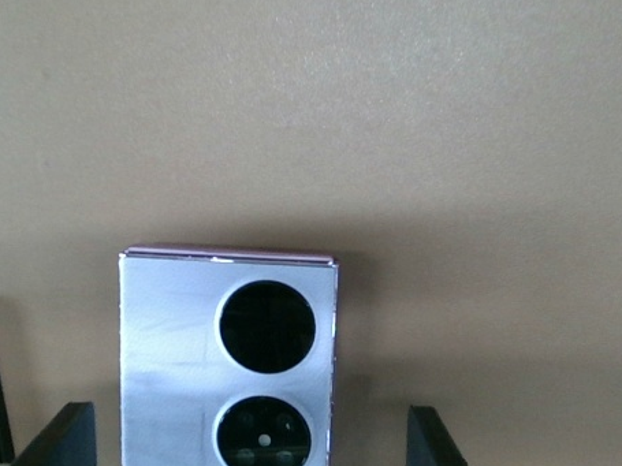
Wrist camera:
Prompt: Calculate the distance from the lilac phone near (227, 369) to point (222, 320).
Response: 0.7 inches

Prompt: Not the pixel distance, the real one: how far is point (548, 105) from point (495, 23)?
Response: 1.3 inches

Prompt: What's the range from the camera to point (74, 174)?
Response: 7.4 inches

